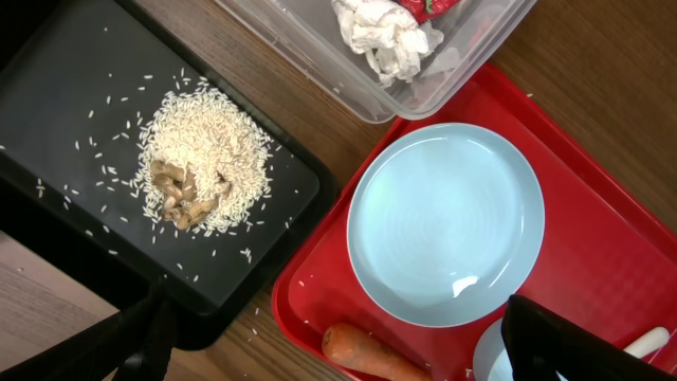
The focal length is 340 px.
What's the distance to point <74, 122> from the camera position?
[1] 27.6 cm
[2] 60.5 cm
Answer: [1]
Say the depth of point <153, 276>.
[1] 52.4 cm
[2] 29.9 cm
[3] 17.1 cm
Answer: [2]
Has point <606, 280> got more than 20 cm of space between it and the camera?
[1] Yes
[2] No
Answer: [1]
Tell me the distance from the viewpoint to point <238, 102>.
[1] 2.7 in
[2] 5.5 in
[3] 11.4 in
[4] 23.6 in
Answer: [3]
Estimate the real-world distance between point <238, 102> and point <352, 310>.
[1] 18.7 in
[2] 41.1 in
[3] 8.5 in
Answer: [3]
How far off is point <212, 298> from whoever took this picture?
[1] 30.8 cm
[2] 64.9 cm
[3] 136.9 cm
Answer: [1]
